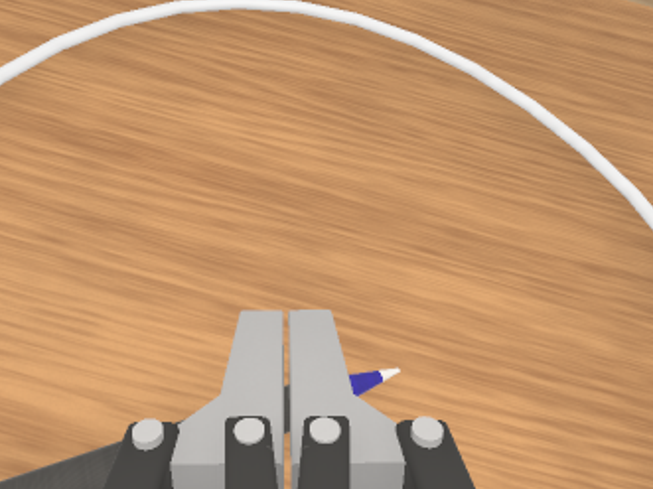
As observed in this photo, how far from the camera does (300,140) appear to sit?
0.656ft

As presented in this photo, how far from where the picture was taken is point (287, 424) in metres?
0.15

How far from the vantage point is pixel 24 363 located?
0.484ft

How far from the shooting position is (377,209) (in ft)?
0.63

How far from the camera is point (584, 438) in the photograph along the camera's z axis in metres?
0.17

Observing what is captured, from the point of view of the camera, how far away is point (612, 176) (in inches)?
8.57

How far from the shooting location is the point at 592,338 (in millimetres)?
188
